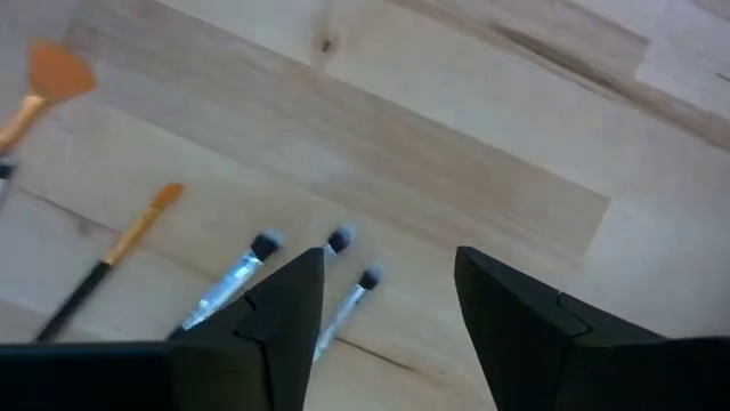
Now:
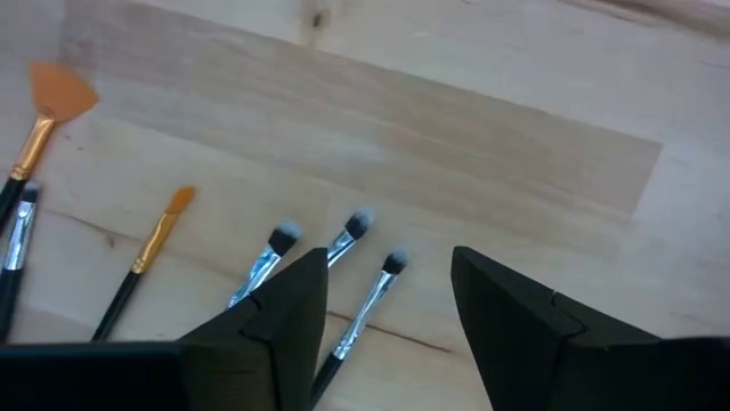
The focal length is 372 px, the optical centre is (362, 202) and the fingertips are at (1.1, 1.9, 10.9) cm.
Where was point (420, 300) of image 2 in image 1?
[388, 315]
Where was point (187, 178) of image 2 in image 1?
[177, 176]
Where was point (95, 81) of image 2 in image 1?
[96, 67]
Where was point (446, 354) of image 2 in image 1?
[408, 371]
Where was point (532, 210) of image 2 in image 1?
[495, 241]
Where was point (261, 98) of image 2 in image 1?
[263, 109]
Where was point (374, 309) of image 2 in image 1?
[344, 322]
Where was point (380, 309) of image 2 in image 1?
[349, 323]
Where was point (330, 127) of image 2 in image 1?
[324, 144]
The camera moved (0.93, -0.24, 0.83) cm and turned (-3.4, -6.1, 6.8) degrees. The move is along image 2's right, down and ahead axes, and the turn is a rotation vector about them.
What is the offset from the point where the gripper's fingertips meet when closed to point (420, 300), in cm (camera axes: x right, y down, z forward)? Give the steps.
Match in image 1: (388, 315)
Lens distortion: small
Without the rotation = (388, 315) rotated by (3.4, 6.1, -6.8) degrees = (439, 287)
Disparity in x = 439 - 420 = 19 px
Pixels from centre = 439 - 362 = 77 px
Depth = (focal length · move right - pixels from centre · move ahead) / disparity = (372 · 0.93 - 77 · 0.83) / 19 = (345.96 - 63.91) / 19 = 282.05 / 19 = 14.8 cm
Right of the camera = (x - centre x) · depth / focal length = (420 - 362) · 14.8 / 372 = 2.3 cm
Down from the camera = (y - centre y) · depth / focal length = (300 - 202) · 14.8 / 372 = 3.9 cm
From the fingertips = (right, down, depth) - fingertips = (2.3, 3.9, 14.8) - (1.1, 1.9, 10.9) = (1.2, 2.0, 3.9) cm
Would the fingertips close on that exact spot? no
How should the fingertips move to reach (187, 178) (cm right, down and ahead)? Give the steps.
Match in image 1: (177, 176)
Lens distortion: small
Without the rotation = (177, 176) rotated by (3.4, 6.1, -6.8) degrees = (220, 174)
Disparity in x = 220 - 187 = 33 px
Pixels from centre = 220 - 362 = -142 px
Depth = (focal length · move right - pixels from centre · move ahead) / disparity = (372 · 0.93 - (-142) · 0.83) / 33 = (345.96 - (-117.86)) / 33 = 463.82 / 33 = 14.1 cm
Right of the camera = (x - centre x) · depth / focal length = (187 - 362) · 14.1 / 372 = -6.6 cm
Down from the camera = (y - centre y) · depth / focal length = (178 - 202) · 14.1 / 372 = -0.9 cm
From the fingertips = (right, down, depth) - fingertips = (-6.6, -0.9, 14.1) - (1.1, 1.9, 10.9) = (-7.7, -2.8, 3.2) cm
Would the fingertips close on that exact spot? no
